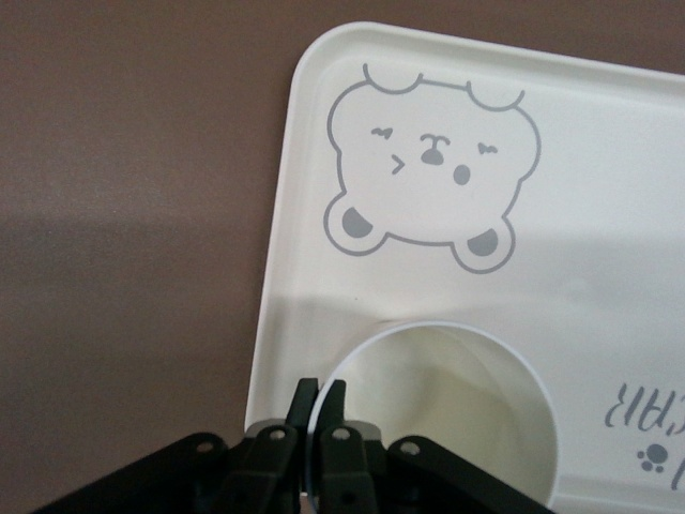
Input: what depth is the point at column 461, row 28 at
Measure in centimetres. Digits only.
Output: 19.9
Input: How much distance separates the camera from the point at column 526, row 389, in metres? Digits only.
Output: 0.164
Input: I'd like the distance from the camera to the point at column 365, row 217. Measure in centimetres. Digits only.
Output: 20.0
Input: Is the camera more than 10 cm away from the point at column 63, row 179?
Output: yes
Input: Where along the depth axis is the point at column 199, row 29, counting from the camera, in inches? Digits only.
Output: 7.7
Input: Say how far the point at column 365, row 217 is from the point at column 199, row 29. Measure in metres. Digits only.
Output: 0.119
